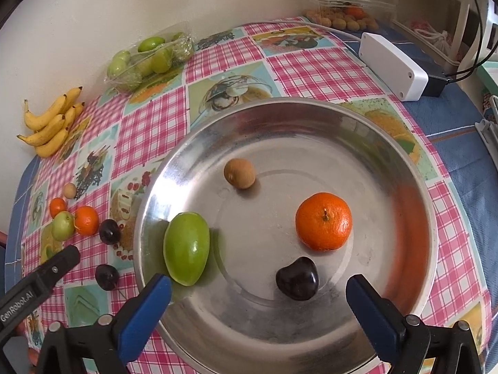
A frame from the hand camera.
Prompt: From the camera's view, to catch the green fruit seen at [187, 233] before it topples sideways into the dark plum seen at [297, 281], put the support on its left or right side?
Response: Right.

Prompt: A horizontal line sweeps up the photo from the bottom edge. Which of the green fruit seen at [187, 233] or the brown fruit seen at [238, 171] does it touch first?
Response: The green fruit.

Prompt: If a banner gradually covered the image from the bottom up, which of the brown fruit seen at [238, 171] or the green fruit seen at [187, 233] would be hidden first?
Response: The green fruit.

Prompt: If a reach ended at the dark plum instead of the green fruit seen at [187, 233], which way must the arm go to fix it, left or right?
Response: Left.

